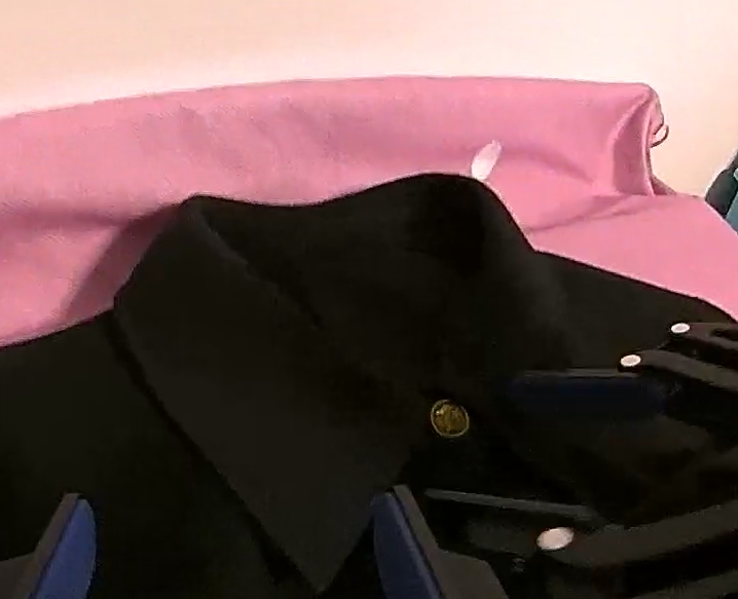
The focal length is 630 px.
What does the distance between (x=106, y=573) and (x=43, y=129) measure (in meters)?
0.176

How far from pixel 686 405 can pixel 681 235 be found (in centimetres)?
24.9

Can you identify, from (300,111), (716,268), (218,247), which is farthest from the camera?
(716,268)

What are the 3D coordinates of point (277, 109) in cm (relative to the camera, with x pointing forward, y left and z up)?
(28.4, 4.0, 8.9)

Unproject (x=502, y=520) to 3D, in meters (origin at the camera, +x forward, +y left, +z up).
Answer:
(0.176, -0.041, -0.063)

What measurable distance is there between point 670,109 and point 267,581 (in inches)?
22.30

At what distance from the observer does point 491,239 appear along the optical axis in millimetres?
251

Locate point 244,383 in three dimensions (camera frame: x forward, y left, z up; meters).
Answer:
(0.194, 0.039, -0.026)

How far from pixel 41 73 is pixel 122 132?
0.043 meters

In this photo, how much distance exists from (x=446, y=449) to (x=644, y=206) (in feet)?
1.002

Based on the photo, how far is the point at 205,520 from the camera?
0.163 metres

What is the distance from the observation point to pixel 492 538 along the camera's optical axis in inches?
6.77

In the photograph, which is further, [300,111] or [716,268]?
[716,268]

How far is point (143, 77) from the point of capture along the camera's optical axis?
0.809 feet

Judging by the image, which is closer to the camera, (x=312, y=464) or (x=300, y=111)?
(x=312, y=464)

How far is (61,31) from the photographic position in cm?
20.8

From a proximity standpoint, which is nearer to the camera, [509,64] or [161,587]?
[161,587]

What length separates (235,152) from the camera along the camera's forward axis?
27.1cm

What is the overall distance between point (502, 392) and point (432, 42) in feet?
0.666

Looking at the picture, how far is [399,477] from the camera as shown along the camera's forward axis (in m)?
0.189

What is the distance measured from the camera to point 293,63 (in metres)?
0.287

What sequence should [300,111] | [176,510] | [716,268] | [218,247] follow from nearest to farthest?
[176,510] → [218,247] → [300,111] → [716,268]

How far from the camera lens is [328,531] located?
17.1cm
